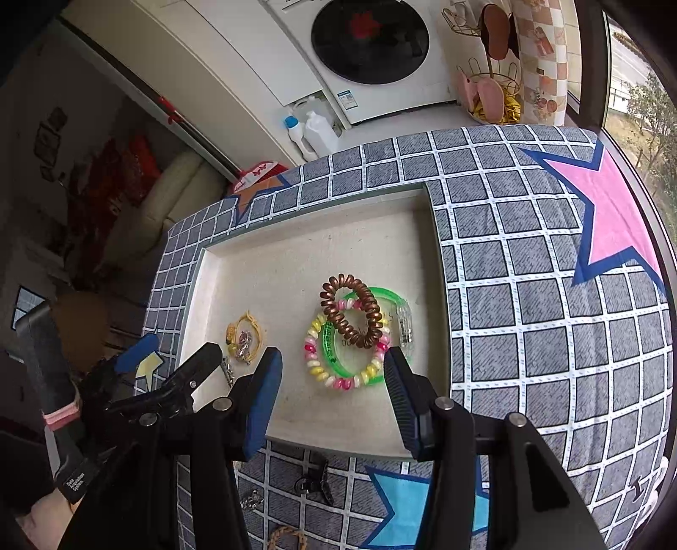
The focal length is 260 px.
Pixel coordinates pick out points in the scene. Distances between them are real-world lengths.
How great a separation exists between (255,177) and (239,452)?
1.217 m

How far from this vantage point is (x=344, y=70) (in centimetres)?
87.0

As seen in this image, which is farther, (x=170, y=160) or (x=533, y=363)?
(x=170, y=160)

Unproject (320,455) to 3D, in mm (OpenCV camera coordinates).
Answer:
(-10, 142, 190)

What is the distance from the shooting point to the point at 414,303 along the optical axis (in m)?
0.200

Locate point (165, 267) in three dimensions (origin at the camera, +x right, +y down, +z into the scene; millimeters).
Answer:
(-331, -43, 444)

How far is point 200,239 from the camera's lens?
40.7cm

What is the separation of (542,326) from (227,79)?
1.188 meters

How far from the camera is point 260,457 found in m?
0.213

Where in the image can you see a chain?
[252,501]

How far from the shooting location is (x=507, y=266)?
175 millimetres

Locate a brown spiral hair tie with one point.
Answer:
(351,311)

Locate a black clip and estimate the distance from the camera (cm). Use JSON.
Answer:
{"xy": [315, 482], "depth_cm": 16.8}

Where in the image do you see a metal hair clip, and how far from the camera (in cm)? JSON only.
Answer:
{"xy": [229, 368], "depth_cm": 26.0}

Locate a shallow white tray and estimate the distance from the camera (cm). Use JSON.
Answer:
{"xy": [296, 262], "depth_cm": 27.4}

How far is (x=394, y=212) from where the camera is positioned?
9.36 inches

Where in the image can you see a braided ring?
[288,537]

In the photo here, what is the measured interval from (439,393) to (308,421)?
112mm

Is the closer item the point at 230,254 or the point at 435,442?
the point at 435,442

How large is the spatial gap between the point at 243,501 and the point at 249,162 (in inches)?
48.67

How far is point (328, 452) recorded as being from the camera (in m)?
0.160

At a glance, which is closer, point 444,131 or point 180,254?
point 444,131

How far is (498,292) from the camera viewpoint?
0.173 metres
